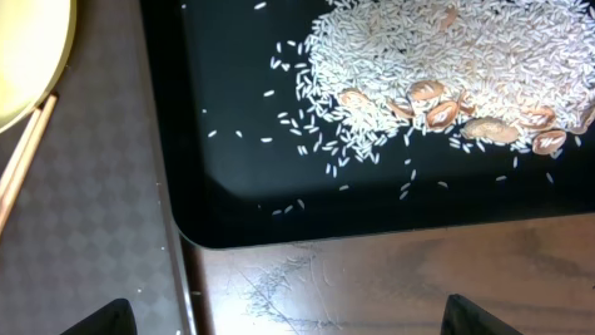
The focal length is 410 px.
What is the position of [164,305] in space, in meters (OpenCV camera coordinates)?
(-0.090, 0.093, 0.268)

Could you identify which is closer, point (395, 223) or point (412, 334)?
point (395, 223)

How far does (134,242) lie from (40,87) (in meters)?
0.119

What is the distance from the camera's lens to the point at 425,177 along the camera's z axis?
0.818 feet

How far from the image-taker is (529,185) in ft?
0.806

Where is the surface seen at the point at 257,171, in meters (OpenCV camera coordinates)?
(-0.026, 0.003, 0.257)

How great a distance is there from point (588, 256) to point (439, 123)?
0.122 m

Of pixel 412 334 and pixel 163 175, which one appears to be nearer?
pixel 163 175

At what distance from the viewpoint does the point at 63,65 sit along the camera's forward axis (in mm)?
258

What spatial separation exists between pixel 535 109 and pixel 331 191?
0.416ft

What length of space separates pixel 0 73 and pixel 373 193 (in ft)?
0.843

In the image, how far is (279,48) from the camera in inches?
9.83

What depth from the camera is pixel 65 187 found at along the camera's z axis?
266mm

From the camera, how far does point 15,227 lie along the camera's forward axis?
0.888 feet

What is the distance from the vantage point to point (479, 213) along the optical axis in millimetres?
238

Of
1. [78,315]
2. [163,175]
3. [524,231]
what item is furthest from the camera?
[78,315]

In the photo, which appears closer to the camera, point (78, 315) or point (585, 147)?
point (585, 147)

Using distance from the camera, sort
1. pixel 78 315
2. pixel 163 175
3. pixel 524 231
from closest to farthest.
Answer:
pixel 163 175, pixel 524 231, pixel 78 315

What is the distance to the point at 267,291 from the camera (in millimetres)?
265

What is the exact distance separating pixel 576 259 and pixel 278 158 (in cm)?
19.2

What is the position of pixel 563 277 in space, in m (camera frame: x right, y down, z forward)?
(0.163, 0.068, 0.252)

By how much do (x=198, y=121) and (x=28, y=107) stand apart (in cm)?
11.1

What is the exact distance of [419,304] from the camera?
0.850ft
